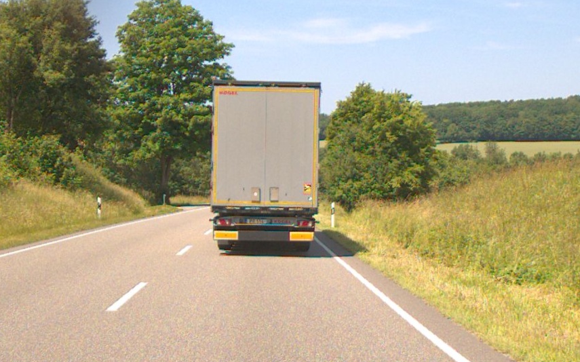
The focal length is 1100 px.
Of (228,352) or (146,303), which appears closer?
(228,352)

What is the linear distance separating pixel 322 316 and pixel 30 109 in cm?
5466

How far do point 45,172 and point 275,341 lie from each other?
52.9 meters

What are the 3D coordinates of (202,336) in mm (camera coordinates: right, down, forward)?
(-926, 1574, 11590)

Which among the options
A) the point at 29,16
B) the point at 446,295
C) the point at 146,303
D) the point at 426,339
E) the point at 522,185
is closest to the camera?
the point at 426,339

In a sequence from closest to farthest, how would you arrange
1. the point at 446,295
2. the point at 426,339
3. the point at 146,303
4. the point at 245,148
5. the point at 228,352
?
1. the point at 228,352
2. the point at 426,339
3. the point at 146,303
4. the point at 446,295
5. the point at 245,148

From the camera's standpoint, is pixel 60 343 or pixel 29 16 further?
pixel 29 16

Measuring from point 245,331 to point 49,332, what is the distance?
212 cm

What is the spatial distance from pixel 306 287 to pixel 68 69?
4900 centimetres

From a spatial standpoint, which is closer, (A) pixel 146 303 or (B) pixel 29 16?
(A) pixel 146 303

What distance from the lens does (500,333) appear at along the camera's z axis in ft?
38.3

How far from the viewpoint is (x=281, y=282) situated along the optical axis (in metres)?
18.4

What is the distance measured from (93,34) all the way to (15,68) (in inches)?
289

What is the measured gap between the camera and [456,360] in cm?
1010

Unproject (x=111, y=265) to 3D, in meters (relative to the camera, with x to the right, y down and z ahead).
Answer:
(-3.57, 1.61, 21.85)

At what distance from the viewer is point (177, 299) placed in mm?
15384

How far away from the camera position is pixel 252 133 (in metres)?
24.9

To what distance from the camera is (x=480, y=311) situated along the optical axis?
1354 centimetres

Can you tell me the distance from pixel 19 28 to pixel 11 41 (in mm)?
2059

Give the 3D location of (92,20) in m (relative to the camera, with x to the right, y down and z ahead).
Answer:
(-12.71, -9.84, 70.55)

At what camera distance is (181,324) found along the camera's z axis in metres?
12.6

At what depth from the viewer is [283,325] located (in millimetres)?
12665

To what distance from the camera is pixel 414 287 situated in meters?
17.4
